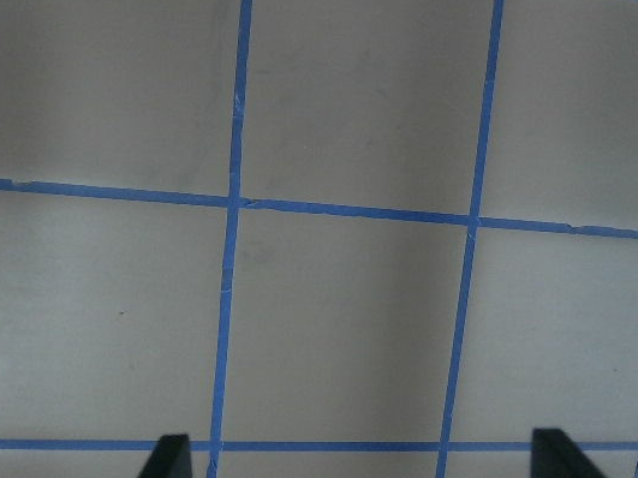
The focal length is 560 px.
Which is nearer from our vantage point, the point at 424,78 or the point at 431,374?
the point at 424,78

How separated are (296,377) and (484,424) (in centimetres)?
20.5

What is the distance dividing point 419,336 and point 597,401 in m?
0.215

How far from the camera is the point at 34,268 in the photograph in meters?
0.481

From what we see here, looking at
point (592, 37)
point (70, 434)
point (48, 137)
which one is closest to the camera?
point (48, 137)

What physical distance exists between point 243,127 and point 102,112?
0.393ft

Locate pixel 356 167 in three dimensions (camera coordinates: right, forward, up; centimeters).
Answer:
(3.5, 52.0, 6.7)

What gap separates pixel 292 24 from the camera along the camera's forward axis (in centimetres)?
49.5

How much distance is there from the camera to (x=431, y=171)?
53.3cm

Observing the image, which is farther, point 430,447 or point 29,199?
point 430,447

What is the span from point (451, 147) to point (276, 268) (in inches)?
7.94

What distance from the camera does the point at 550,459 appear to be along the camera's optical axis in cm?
13.3

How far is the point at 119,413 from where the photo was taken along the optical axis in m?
0.508

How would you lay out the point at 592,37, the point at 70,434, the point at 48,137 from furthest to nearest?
the point at 592,37, the point at 70,434, the point at 48,137

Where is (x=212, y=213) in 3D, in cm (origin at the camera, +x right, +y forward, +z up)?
(-9.6, 50.2, 2.3)

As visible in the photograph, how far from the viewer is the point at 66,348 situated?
49.4cm

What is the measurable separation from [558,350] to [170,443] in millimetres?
527

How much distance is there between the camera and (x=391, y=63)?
0.514 metres

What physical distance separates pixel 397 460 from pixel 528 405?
0.148 metres

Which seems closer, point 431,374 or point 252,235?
point 252,235

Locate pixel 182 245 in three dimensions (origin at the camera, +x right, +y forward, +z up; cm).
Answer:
(-12.3, 50.1, -0.6)

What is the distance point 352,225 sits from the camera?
526 mm

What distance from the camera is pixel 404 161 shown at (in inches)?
20.75
